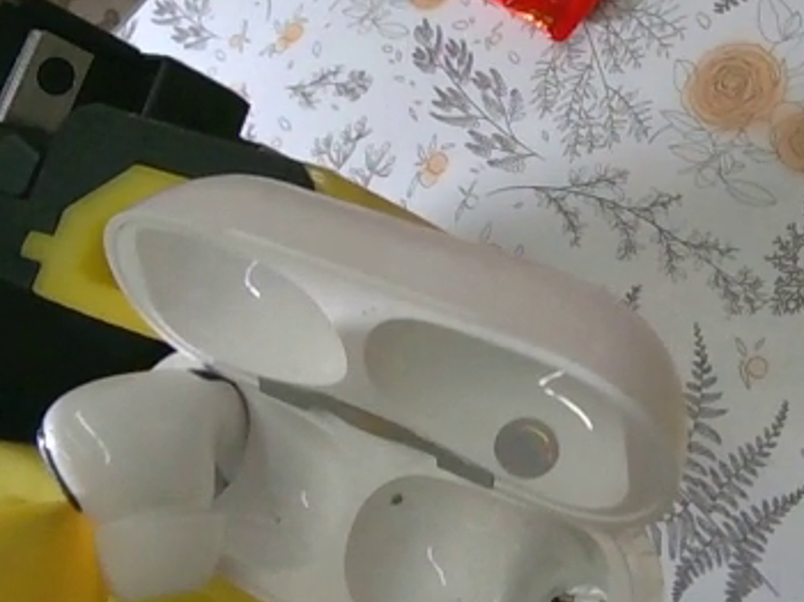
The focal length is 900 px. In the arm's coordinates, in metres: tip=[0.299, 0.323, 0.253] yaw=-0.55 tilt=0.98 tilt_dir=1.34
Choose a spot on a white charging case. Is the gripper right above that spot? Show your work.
White charging case: pixel (455, 499)
Spot straight below the gripper: (516, 541)
Error right in the image ≈ 0.000 m
Error up in the image ≈ 0.002 m
Image right, in the arm's axes = (cos(yaw), sin(yaw)) = (cos(-0.55), sin(-0.55)) = (0.853, -0.523)
Image up, in the arm's axes = (-sin(yaw), cos(yaw)) = (0.523, 0.853)
Move = error right · image right + error up · image up = 0.000 · (0.853, -0.523) + 0.002 · (0.523, 0.853) = (0.001, 0.002) m
Goal = tip + move = (0.299, 0.323) + (0.001, 0.002) = (0.300, 0.325) m
Distance to move = √(0.001² + 0.002²) = 0.002 m
Lined up (within 0.02 m)? 0.002 < 0.02, so yes
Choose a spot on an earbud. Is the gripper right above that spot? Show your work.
Earbud: pixel (143, 453)
Spot straight below the gripper: (516, 541)
Error right in the image ≈ -0.028 m
Error up in the image ≈ 0.007 m
Image right, in the arm's axes = (cos(yaw), sin(yaw)) = (cos(-0.55), sin(-0.55)) = (0.853, -0.523)
Image up, in the arm's axes = (-sin(yaw), cos(yaw)) = (0.523, 0.853)
Move = error right · image right + error up · image up = -0.028 · (0.853, -0.523) + 0.007 · (0.523, 0.853) = (-0.020, 0.021) m
Goal = tip + move = (0.299, 0.323) + (-0.020, 0.021) = (0.279, 0.344) m
Distance to move = √((-0.020)² + 0.021²) = 0.029 m
Lined up (within 0.02 m)? 0.029 ≥ 0.02, so no
